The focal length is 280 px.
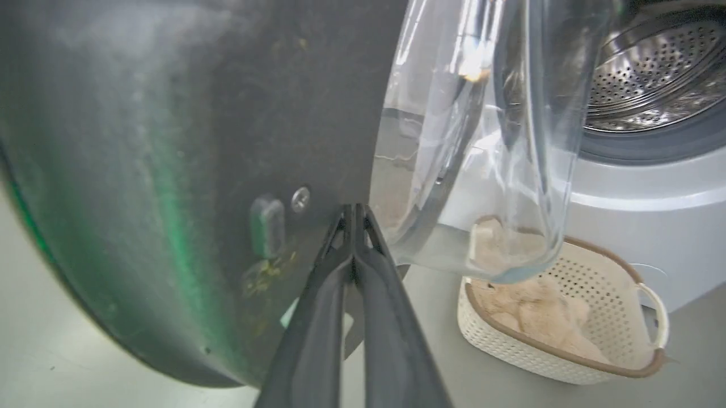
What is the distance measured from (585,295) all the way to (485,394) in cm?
28.6

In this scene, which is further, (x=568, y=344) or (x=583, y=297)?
(x=583, y=297)

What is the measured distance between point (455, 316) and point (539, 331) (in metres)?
0.155

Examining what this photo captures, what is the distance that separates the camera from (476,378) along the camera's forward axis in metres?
0.491

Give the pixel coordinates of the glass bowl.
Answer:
(482,141)

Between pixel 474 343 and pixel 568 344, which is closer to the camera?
pixel 568 344

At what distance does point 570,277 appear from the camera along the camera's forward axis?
556mm

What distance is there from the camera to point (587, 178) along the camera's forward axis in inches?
18.22

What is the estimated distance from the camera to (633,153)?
0.413m

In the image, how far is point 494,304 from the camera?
490mm

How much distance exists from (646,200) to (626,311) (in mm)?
197

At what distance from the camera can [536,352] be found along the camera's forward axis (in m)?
0.400

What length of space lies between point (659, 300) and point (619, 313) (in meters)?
0.081

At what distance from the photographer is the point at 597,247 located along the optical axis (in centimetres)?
50.9

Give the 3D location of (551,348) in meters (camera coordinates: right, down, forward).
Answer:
(0.267, 0.215, 0.380)

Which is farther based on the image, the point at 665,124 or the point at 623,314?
the point at 623,314

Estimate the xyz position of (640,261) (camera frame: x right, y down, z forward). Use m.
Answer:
(0.521, 0.121, 0.494)

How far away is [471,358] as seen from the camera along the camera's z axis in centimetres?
51.3
